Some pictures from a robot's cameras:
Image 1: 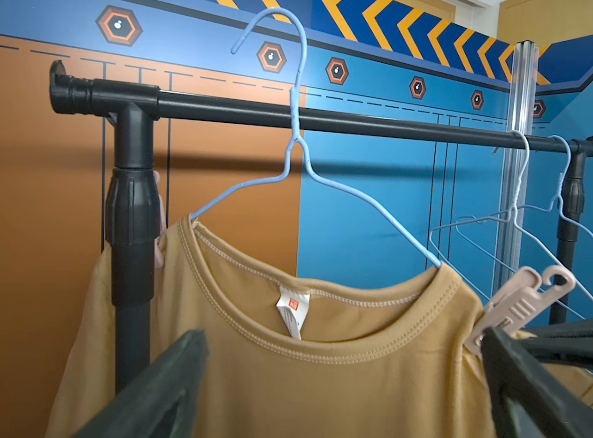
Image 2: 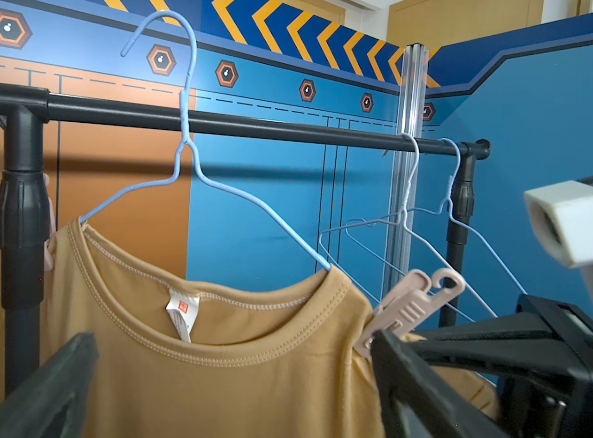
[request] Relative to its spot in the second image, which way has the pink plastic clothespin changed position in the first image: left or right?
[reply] Right
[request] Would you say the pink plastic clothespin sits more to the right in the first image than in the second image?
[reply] Yes
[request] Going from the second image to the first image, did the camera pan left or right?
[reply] Left
